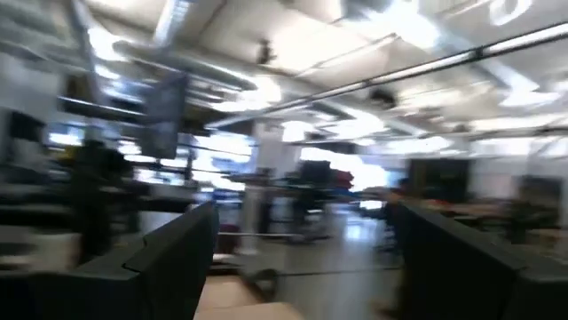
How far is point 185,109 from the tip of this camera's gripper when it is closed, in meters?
1.116

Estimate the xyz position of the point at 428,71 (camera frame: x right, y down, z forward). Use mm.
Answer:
(1680, -1024, 3298)

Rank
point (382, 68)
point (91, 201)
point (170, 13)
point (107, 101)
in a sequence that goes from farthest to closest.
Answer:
point (107, 101) → point (382, 68) → point (170, 13) → point (91, 201)

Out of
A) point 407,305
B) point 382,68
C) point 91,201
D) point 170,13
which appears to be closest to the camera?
point 91,201

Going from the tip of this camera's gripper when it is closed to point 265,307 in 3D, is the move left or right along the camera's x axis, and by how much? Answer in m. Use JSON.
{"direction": "left", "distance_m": 0.041}

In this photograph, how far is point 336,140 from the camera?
4.927 m

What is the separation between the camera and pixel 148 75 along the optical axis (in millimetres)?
4536

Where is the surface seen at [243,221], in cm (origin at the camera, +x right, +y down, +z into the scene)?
(-52.6, 83.3, 396.2)

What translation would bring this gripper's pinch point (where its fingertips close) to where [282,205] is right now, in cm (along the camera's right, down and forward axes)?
(0.0, 71.8, 465.0)

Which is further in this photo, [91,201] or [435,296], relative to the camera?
[91,201]

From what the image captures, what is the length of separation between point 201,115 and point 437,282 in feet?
16.586

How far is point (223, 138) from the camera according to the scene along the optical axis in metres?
4.876

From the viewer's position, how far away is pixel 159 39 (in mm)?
3652

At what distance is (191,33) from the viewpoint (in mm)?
3885

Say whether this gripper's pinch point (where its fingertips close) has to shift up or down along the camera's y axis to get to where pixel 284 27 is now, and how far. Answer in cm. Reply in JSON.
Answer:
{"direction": "up", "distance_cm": 161.0}

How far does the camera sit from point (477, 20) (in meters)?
2.749

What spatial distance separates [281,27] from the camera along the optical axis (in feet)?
11.289

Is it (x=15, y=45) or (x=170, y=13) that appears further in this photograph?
(x=15, y=45)

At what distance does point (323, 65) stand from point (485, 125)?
2.771 metres

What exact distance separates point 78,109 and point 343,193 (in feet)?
14.159

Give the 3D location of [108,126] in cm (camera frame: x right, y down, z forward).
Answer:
(-263.4, -51.9, 436.3)

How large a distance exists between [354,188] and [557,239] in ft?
8.802

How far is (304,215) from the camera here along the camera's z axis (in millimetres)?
4749

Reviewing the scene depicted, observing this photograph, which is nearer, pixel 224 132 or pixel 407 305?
pixel 407 305

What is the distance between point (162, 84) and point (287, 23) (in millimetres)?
2449

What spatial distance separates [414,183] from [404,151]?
210.3 centimetres

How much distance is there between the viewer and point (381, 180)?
4.767 meters
